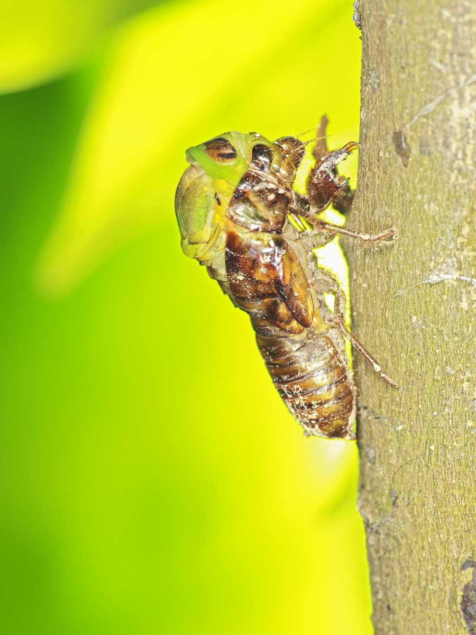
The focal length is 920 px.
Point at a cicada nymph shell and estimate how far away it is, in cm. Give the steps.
Pixel: (276, 263)
Edge pixels: (231, 133), (342, 438)
Apparent size = sqrt((342 - 231)^2 + (438 - 133)^2) = 325 px
Physical size ≈ 3.0 cm
Distance from the camera = focal length * physical size / apparent size = 920 * 3.0 / 325 = 8.5 cm
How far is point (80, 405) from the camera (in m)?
0.09
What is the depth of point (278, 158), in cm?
8.5
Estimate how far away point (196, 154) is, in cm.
8.2
